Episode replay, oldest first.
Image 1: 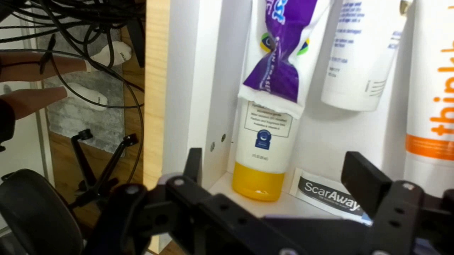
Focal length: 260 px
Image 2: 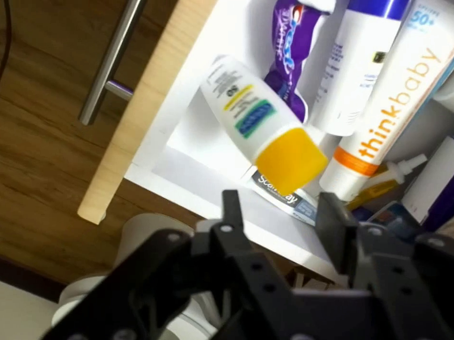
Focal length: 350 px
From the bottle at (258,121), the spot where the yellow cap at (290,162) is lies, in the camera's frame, 1 in to the right, 1 in down and 0 in back.
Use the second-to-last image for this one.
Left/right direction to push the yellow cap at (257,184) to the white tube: right.
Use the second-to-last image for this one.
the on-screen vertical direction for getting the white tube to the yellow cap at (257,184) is down
